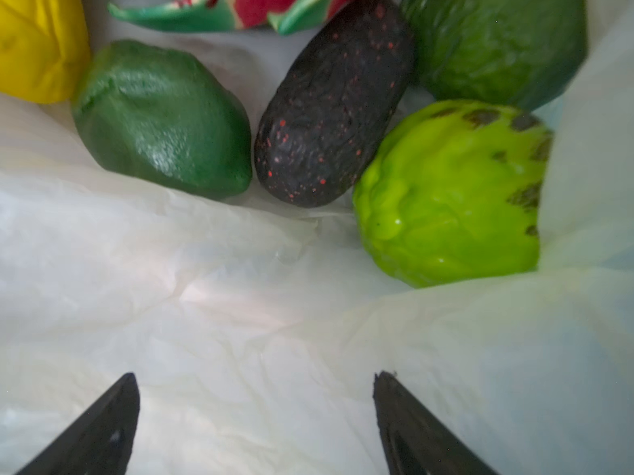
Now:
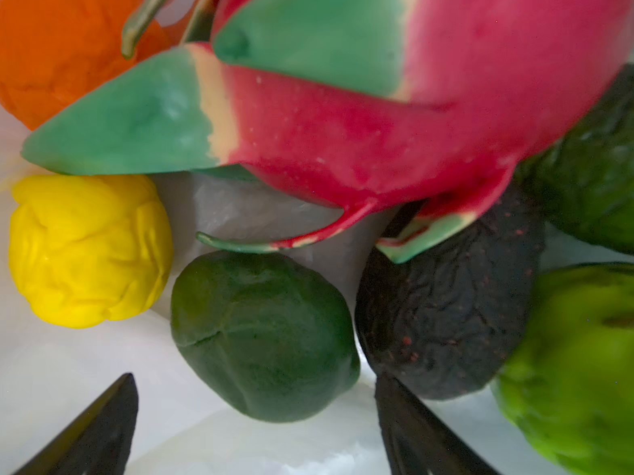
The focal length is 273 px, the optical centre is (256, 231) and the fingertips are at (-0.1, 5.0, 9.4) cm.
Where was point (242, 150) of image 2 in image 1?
out of view
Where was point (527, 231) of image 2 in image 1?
[397, 47]
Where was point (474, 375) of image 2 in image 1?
[332, 163]
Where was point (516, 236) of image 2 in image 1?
[387, 48]
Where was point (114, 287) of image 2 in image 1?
out of view
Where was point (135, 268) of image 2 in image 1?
[26, 24]
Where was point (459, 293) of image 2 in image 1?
[332, 86]
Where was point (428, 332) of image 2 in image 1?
[300, 116]
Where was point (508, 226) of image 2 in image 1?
[383, 38]
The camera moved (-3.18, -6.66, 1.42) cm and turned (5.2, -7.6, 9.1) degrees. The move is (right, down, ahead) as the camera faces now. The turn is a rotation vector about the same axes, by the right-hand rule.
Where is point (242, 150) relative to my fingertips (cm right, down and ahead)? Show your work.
Same point in image 1: out of view, so can't triangulate
Depth: about 8.0 cm
Right of the camera: about -0.4 cm
Down from the camera: about -2.2 cm
From the fingertips = (right, down, depth) - fingertips = (-0.4, -2.2, 8.0) - (-0.1, 5.0, 9.4) = (-0.3, -7.2, -1.4) cm
Between the fingers? no
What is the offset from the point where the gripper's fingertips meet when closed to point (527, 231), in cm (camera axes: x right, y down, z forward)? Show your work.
Same point in image 1: (397, 47)
Lens distortion: small
Without the rotation = (397, 47) rotated by (-5.2, 7.6, -9.1) degrees = (405, 47)
Shift in y = 47 - 231 = -184 px
Pixels from centre = 47 - 231 = -184 px
Depth = (focal length * move down - pixels from centre * move ahead) / shift = (273 * (-6.66) - (-184) * 1.42) / (-184) = (-1818.18 - (-261.28)) / (-184) = -1556.9 / (-184) = 8.5 cm
Right of the camera = (x - centre x) * depth / focal length = (527 - 256) * 8.5 / 273 = 8.4 cm
Down from the camera = (y - centre y) * depth / focal length = (231 - 231) * 8.5 / 273 = 0.0 cm
From the fingertips = (right, down, depth) - fingertips = (8.4, 0.0, 8.5) - (-0.1, 5.0, 9.4) = (8.5, -5.0, -0.9) cm
Between the fingers? no
